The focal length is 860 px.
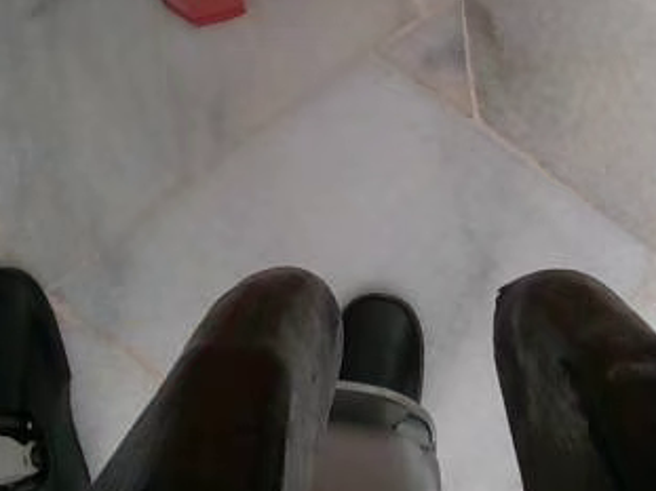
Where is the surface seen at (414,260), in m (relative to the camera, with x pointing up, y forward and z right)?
(-0.011, 0.621, 0.064)

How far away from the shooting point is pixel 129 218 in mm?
639

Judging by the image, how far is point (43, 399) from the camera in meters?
0.616

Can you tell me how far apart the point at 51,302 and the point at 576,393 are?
623 mm

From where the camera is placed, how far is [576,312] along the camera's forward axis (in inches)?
3.20

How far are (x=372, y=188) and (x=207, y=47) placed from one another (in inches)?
6.32

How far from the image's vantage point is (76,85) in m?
0.638

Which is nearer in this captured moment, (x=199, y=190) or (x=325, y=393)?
(x=325, y=393)

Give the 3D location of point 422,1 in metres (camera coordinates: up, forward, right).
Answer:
(0.179, 0.611, 0.070)

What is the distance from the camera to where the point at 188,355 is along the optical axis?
75mm

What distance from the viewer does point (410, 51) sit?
0.614 m

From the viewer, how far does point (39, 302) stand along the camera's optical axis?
25.36 inches

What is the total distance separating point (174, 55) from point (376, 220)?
194mm

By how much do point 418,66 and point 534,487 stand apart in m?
0.555

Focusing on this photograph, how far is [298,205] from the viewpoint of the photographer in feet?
2.055

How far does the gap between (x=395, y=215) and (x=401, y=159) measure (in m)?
0.042

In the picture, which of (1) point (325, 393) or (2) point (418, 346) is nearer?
(1) point (325, 393)

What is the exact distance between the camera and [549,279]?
9.2cm

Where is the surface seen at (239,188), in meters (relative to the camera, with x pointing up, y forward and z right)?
(0.043, 0.630, -0.065)

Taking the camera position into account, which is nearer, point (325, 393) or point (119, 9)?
point (325, 393)

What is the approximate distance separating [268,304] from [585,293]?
3.2 cm
